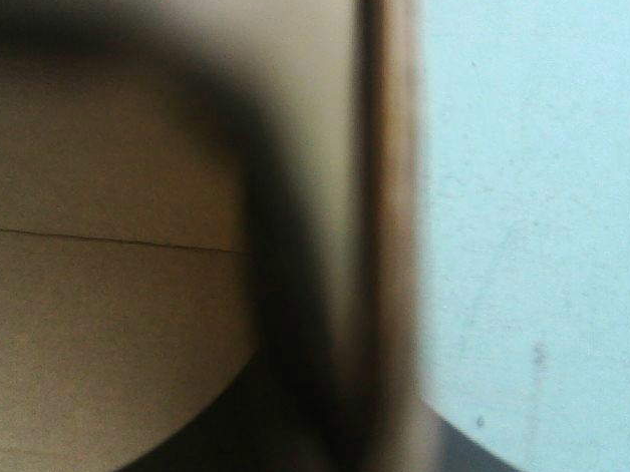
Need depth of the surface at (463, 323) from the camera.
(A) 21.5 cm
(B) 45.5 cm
A
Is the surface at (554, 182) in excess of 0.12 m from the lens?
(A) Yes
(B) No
A
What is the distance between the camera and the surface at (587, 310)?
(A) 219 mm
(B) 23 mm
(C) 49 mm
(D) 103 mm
A
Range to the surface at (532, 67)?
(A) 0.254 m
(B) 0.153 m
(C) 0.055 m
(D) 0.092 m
A
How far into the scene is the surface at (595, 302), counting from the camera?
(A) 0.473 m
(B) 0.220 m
B
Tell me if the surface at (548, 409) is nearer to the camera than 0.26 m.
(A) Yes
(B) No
A
